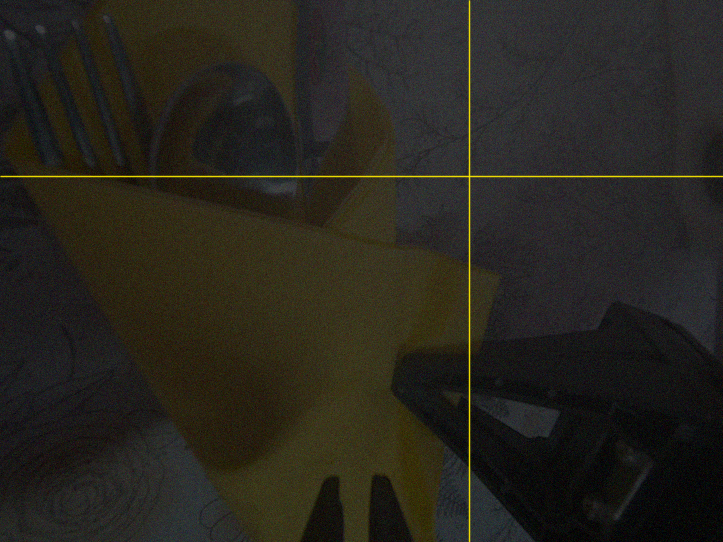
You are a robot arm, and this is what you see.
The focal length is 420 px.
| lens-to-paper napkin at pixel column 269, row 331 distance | 10 centimetres |
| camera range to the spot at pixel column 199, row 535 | 12 centimetres |
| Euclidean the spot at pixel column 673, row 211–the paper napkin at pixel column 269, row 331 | 26 centimetres |
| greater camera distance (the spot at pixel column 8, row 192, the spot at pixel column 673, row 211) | the spot at pixel column 673, row 211 |
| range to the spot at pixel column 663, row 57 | 20 centimetres |
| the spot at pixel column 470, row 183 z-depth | 15 centimetres |
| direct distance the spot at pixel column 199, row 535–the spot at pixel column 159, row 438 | 3 centimetres |
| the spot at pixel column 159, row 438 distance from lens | 11 centimetres |
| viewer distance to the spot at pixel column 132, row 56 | 8 centimetres |
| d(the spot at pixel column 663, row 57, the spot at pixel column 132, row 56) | 23 centimetres |
